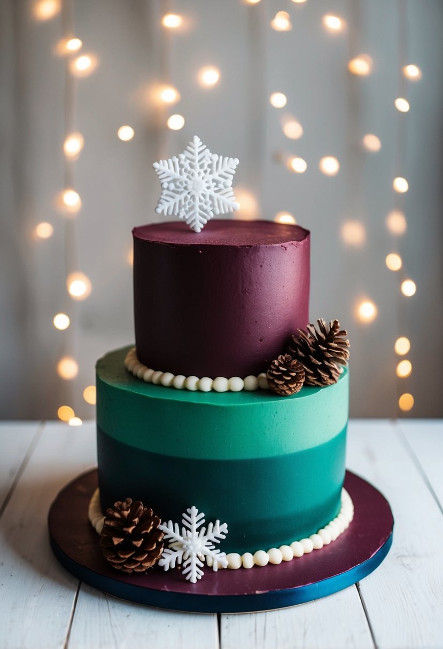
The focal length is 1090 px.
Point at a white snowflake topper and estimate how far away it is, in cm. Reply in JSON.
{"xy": [196, 184], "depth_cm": 89.5}
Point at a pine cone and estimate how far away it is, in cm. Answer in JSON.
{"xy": [131, 537], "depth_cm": 85.5}
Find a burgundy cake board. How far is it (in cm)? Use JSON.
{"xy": [227, 580], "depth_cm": 85.1}
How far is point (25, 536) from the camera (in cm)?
95.0
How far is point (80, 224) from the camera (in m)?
1.175
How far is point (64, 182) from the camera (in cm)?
116.5
